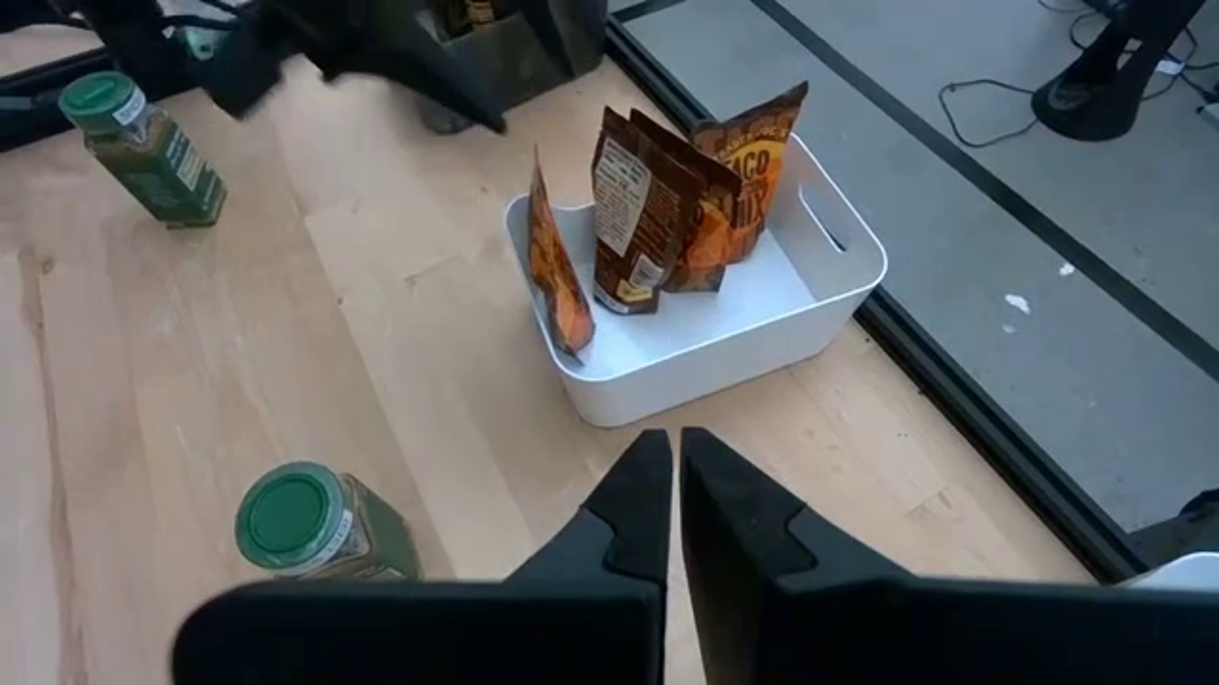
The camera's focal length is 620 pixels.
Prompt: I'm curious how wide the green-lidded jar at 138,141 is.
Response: 5.5 cm.

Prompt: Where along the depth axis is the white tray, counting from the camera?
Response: 35.4 cm.

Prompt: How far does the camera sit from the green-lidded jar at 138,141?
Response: 40.7 cm.

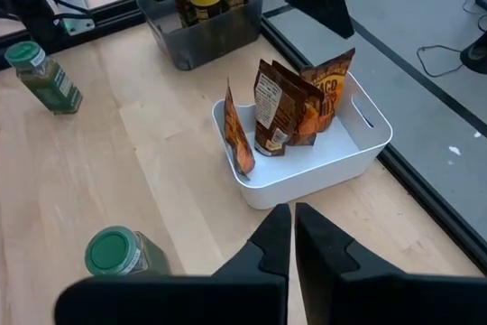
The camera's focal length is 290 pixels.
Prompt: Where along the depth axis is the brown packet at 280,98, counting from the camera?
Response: 35.6 cm.

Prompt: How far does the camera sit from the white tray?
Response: 42.9 cm.

